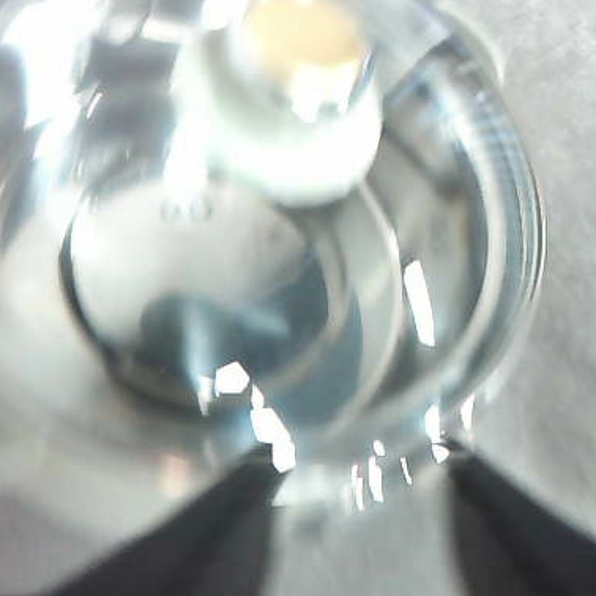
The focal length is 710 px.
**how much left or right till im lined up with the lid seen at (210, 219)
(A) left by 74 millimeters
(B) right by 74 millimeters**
(A) left by 74 millimeters

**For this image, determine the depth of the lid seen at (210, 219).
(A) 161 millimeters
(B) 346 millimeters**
(B) 346 millimeters

